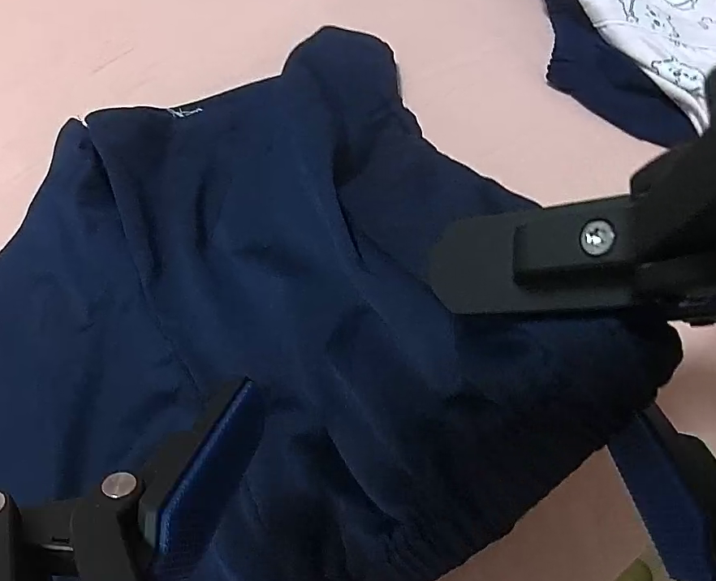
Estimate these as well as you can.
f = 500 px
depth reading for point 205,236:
24 centimeters
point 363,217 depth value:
23 centimeters
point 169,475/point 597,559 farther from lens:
Point 597,559
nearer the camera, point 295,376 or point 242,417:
Point 242,417
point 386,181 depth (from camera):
23 centimeters
